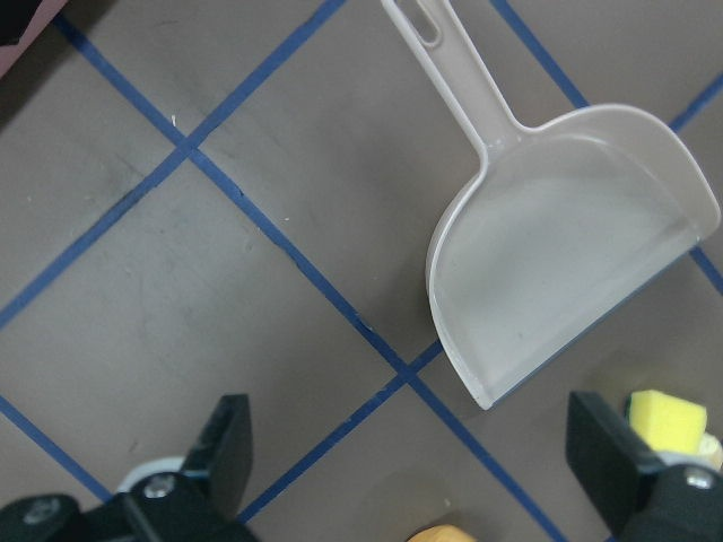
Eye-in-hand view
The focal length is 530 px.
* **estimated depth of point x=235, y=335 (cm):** 40.5
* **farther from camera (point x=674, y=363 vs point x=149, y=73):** point x=674, y=363
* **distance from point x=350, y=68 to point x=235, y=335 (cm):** 21.7
